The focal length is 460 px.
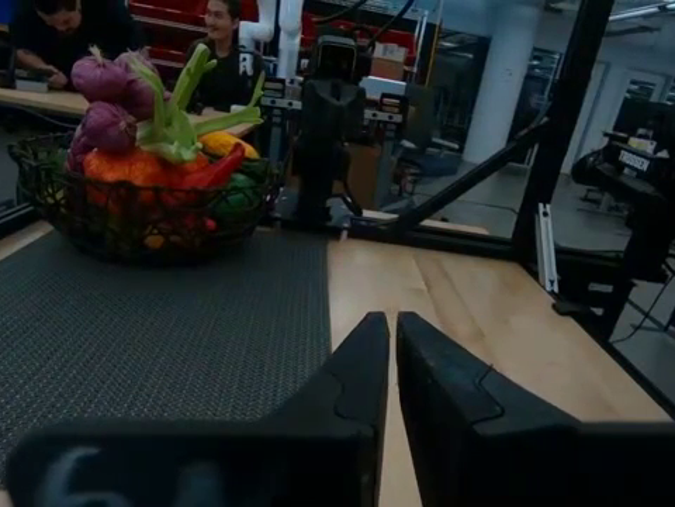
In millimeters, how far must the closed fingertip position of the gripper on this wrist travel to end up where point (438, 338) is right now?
21

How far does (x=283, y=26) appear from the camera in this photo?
218.5 cm

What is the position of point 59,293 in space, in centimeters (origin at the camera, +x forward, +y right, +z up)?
(45.5, -27.1, -3.9)

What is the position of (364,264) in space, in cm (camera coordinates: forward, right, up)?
(65.5, 4.0, -1.5)

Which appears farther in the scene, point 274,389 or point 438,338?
point 274,389

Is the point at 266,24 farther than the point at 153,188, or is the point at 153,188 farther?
the point at 266,24

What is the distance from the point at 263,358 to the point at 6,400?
0.18m

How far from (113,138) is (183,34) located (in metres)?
2.13

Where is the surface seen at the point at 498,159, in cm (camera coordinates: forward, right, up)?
(70.7, 25.4, 14.7)

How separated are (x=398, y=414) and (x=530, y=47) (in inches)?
211.32

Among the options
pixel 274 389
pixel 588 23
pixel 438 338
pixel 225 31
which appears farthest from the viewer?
pixel 225 31

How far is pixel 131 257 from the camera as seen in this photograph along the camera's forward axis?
52.3 cm

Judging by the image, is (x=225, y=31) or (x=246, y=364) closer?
(x=246, y=364)

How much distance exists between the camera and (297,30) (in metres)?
2.20

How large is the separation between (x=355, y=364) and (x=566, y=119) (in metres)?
0.74

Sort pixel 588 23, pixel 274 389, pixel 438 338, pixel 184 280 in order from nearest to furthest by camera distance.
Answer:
pixel 438 338 → pixel 274 389 → pixel 184 280 → pixel 588 23

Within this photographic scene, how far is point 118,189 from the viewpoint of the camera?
46.2cm

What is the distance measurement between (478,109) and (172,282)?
510.5 centimetres

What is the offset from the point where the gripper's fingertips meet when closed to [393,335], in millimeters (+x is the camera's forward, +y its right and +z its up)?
(369, 44, -67)

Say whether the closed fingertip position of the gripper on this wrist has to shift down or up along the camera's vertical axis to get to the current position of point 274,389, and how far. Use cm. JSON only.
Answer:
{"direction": "down", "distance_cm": 9.0}

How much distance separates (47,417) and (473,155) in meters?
5.27

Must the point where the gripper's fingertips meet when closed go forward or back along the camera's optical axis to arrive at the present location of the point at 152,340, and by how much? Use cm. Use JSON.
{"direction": "forward", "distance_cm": 30.1}

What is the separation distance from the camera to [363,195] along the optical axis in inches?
97.07

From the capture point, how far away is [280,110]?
1.806 feet

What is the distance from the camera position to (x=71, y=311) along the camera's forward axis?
0.43 m

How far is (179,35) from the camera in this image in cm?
227.9

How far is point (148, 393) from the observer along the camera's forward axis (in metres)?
0.35
